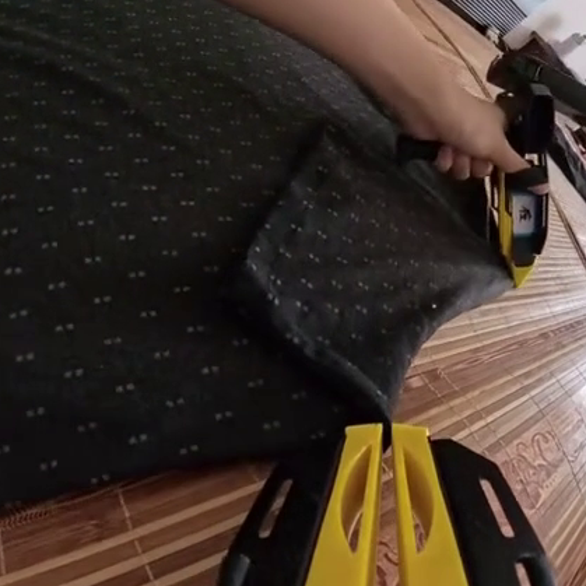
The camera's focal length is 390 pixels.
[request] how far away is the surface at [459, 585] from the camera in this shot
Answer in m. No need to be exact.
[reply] 0.05 m
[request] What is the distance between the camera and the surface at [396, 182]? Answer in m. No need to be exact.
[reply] 0.37 m
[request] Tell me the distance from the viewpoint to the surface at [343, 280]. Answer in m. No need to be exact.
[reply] 0.27 m
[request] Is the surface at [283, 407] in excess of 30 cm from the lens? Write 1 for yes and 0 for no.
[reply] 0
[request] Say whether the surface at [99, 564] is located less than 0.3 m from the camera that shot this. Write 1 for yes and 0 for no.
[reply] 1
